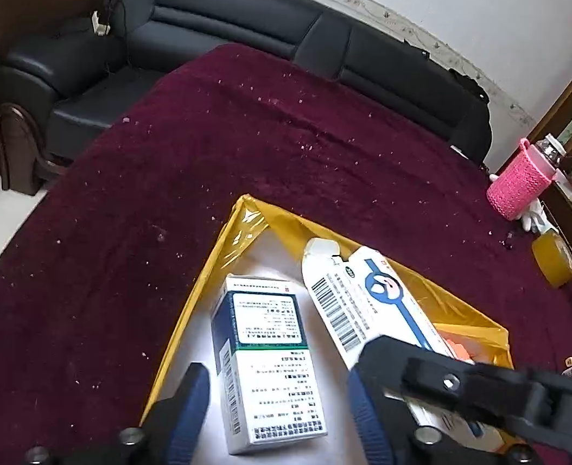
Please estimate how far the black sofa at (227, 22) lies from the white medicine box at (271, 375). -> 136.3 centimeters
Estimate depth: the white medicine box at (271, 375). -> 12.0 centimeters
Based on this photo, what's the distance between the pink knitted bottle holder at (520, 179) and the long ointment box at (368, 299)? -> 52.7 centimeters
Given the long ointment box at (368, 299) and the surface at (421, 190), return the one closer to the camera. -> the long ointment box at (368, 299)
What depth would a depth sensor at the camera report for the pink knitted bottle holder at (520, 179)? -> 47.9 centimeters
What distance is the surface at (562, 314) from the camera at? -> 40.9 centimeters
